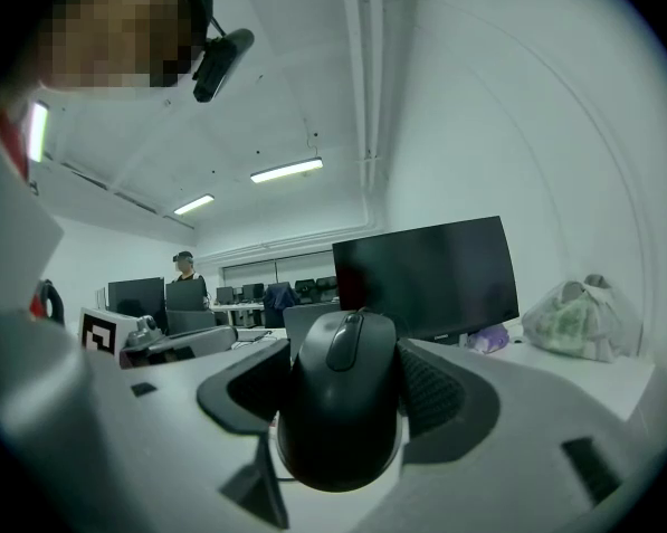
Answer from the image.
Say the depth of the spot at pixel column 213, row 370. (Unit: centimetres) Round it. 6 centimetres
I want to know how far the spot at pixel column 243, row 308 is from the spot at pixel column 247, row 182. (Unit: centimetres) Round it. 287 centimetres
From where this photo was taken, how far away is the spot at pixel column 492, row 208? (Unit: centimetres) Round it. 65 centimetres
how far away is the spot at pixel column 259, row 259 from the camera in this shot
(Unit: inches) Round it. 171 inches
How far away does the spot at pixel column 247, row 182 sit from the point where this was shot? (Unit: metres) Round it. 3.22 metres
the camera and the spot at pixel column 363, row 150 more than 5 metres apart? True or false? false
